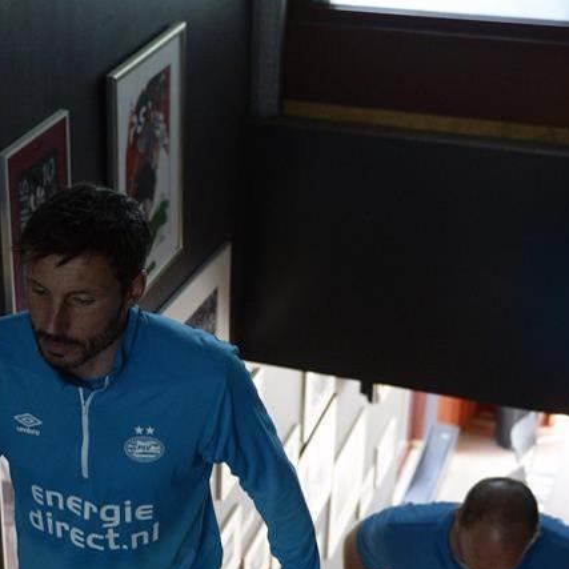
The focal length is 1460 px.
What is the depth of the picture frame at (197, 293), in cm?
518.2
